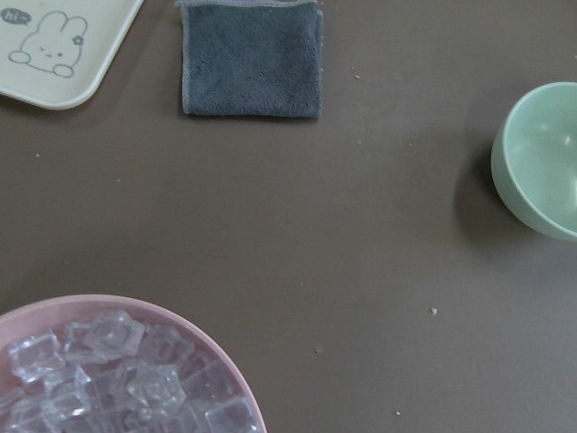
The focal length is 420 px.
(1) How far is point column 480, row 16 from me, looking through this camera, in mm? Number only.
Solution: 427
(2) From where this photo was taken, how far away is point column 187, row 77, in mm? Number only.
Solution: 368
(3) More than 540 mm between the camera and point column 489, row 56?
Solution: No.
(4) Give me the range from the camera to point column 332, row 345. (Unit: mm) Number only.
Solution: 328
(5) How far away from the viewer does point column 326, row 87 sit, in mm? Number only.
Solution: 391
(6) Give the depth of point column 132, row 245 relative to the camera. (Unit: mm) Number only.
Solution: 337
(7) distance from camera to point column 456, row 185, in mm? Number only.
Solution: 373
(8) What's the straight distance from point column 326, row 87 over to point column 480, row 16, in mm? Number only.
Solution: 184
